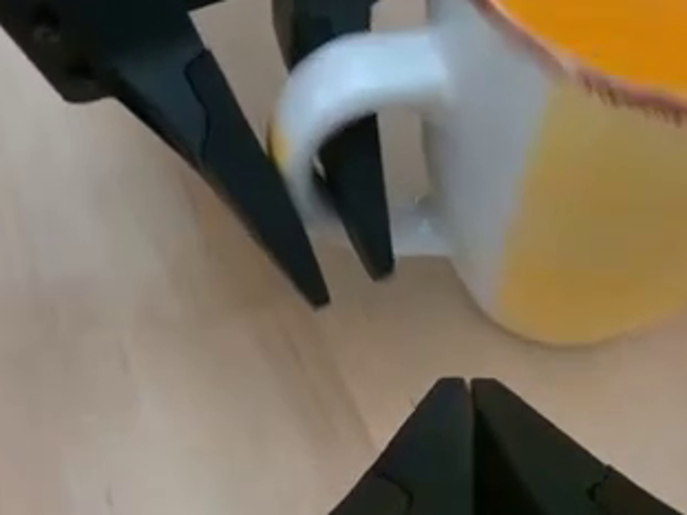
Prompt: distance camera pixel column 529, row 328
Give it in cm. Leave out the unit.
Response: 18

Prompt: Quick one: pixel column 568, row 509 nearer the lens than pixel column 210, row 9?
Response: Yes

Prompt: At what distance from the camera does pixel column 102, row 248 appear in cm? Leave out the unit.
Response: 21

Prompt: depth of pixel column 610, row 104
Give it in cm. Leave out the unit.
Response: 11

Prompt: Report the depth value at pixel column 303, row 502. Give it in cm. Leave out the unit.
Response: 17

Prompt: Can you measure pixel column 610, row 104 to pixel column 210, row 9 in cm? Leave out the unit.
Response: 19

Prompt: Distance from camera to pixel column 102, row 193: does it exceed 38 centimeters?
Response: No

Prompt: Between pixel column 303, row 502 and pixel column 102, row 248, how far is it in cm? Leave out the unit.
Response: 9

